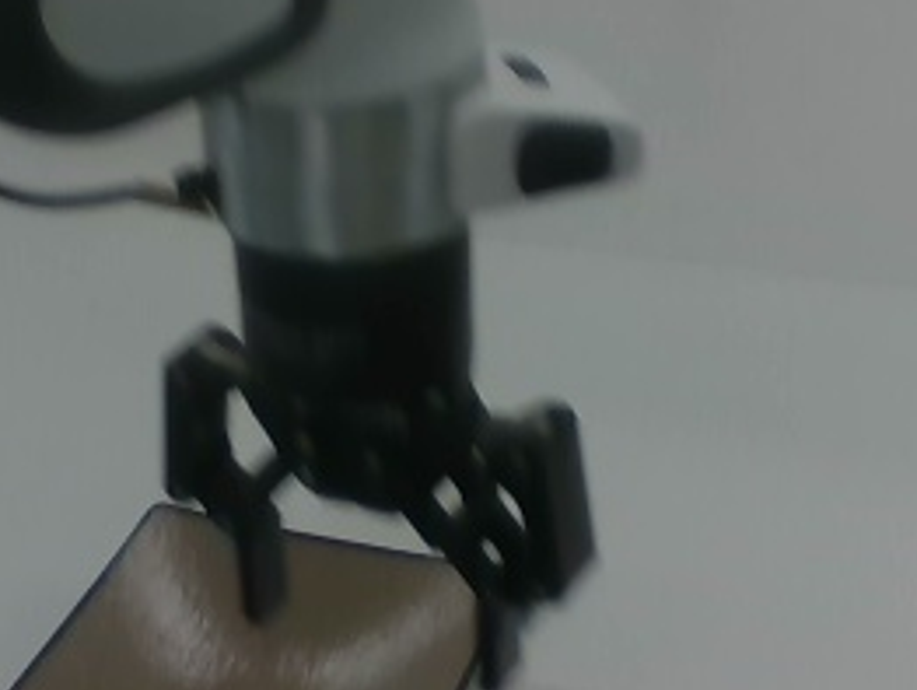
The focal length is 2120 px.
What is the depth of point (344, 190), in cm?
60.4
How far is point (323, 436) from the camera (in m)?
0.684
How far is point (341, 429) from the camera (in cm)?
68.2
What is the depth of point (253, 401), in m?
0.698
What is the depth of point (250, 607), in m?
0.744
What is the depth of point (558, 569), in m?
0.662
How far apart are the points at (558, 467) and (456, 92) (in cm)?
12.7
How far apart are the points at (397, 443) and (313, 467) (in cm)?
3.7
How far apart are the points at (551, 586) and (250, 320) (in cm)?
12.6
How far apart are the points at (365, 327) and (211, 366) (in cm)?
9.2
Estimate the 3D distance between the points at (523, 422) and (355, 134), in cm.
11.7
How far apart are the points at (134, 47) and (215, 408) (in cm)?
20.2
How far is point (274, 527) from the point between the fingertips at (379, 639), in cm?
5.3
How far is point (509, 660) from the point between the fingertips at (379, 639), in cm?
5.5
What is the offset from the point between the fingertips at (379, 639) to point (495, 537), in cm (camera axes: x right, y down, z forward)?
3.5, -3.9, -3.9
